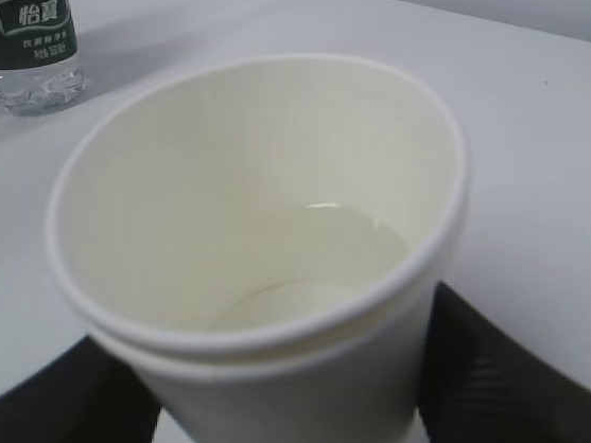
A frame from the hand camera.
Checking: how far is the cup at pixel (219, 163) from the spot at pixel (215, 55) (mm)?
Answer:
263
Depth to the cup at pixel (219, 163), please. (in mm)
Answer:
116
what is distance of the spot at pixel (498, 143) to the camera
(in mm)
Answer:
227
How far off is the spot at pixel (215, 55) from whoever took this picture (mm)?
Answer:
355
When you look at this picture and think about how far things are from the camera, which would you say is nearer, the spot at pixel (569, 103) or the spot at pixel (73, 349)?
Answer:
spot at pixel (73, 349)
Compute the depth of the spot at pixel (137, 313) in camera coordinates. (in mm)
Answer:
97
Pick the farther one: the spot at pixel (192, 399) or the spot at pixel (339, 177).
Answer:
spot at pixel (339, 177)
